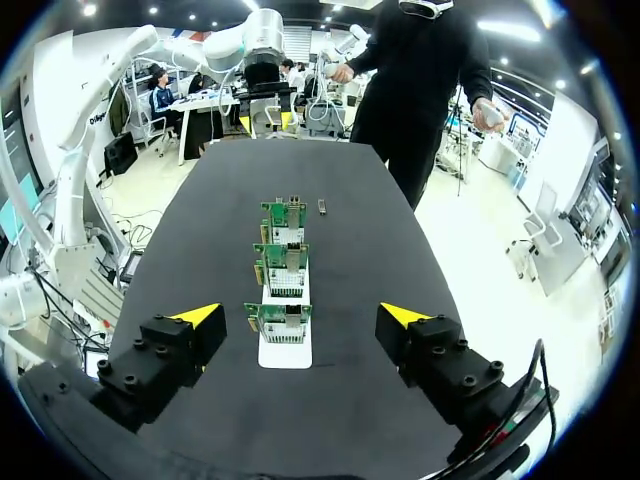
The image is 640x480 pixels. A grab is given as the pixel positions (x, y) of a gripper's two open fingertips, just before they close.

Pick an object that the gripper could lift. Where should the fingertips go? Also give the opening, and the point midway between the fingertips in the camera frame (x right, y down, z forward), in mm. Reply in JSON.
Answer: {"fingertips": [[240, 314], [320, 318]], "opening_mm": 85, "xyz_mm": [-30, 88, 210]}

